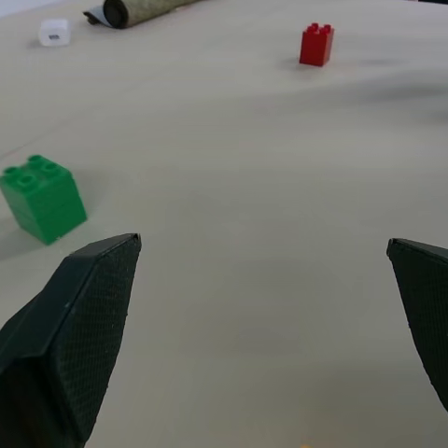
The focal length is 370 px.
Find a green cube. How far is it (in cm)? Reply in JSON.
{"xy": [41, 198], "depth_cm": 20.7}
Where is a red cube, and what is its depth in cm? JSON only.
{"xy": [315, 43], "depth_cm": 42.9}
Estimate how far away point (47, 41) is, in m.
0.52
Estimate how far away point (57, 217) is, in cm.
22.0
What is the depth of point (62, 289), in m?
0.07
